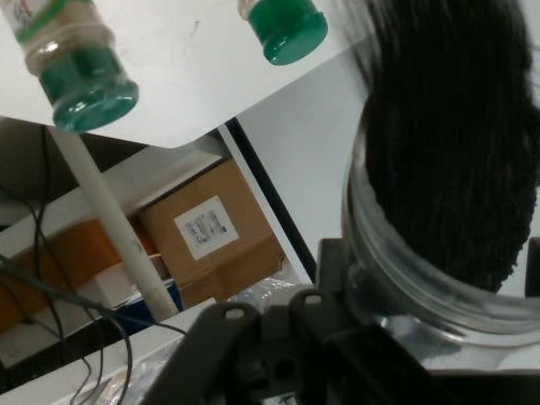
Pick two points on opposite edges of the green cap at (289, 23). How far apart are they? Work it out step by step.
Real size ≈ 3.1 cm
Edge pixels: (260, 39), (316, 10)
Apparent size = √((316 - 260)² + (39 - 10)²) = 63 px
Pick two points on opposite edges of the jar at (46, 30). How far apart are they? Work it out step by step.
Real size ≈ 3.4 cm
Edge pixels: (19, 44), (95, 7)
Apparent size = √((95 - 19)² + (44 - 7)²) = 85 px
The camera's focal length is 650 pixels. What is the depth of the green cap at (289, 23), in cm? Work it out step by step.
Distance = focal length × real size / apparent size = 650 × 3.1 / 63 = 32.0 cm
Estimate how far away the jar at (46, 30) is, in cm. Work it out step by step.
Distance = focal length × real size / apparent size = 650 × 3.4 / 85 = 26.0 cm
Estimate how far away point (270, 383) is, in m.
0.13
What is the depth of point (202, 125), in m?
0.73
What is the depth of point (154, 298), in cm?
110.8
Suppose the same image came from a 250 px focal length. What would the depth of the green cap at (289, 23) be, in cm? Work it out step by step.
Distance = focal length × real size / apparent size = 250 × 3.1 / 63 = 12.3 cm
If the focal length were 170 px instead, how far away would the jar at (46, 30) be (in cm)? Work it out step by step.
Distance = focal length × real size / apparent size = 170 × 3.4 / 85 = 6.8 cm
